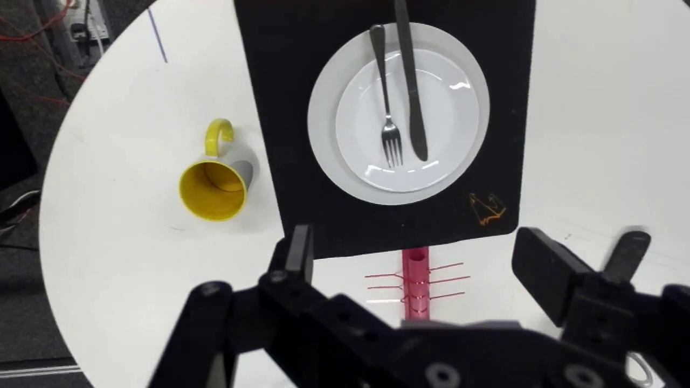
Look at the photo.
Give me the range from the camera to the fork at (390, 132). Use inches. 20.7 inches
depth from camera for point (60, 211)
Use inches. 22.8 inches
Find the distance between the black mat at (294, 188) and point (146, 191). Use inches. 8.3 inches
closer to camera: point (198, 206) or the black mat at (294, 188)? Point (198, 206)
